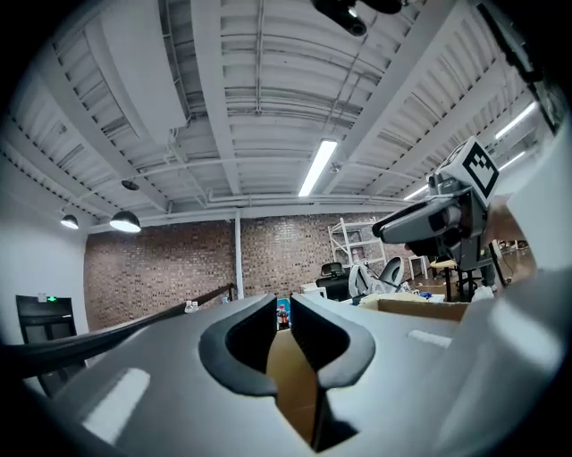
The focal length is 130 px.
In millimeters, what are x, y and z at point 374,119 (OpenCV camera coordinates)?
(1086, -1354, 1216)

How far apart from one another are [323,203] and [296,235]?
113.2 centimetres

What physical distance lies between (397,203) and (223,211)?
5.193 meters

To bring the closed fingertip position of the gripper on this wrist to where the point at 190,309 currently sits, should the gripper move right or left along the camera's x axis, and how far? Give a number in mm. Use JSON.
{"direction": "left", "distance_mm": 567}

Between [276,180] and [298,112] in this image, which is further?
[276,180]

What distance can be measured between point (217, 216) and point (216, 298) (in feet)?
5.804

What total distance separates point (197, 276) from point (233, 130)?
2746 millimetres

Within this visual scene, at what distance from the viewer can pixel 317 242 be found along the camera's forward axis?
3133 millimetres

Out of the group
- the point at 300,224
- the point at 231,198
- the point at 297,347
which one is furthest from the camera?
the point at 300,224

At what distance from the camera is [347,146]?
71.84 inches

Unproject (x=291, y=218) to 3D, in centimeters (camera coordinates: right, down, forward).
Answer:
(13.4, -23.7, 319.5)

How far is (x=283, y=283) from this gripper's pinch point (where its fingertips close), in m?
2.839

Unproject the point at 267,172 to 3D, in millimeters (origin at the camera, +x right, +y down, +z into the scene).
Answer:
(-362, -1088, 2509)

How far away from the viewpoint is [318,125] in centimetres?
160.0

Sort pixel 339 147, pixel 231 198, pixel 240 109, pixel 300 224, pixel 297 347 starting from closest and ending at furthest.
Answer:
pixel 297 347
pixel 240 109
pixel 339 147
pixel 231 198
pixel 300 224

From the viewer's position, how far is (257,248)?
283.4cm

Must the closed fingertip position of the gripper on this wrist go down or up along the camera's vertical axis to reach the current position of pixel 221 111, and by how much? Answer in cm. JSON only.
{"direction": "up", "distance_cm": 135.0}

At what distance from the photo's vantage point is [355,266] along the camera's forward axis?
3.804 ft

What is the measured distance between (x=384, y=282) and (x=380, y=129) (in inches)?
72.59

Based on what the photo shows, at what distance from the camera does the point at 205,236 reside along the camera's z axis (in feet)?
8.882

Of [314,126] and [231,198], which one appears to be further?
[231,198]

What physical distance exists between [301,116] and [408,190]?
4.387 metres

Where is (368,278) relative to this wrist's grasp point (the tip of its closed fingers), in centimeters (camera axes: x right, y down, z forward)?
(71.6, 38.7, 92.7)

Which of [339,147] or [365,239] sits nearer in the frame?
[339,147]

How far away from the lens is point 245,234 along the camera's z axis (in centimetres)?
287.0

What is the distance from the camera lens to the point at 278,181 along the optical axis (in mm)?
2816

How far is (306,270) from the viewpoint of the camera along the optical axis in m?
2.891
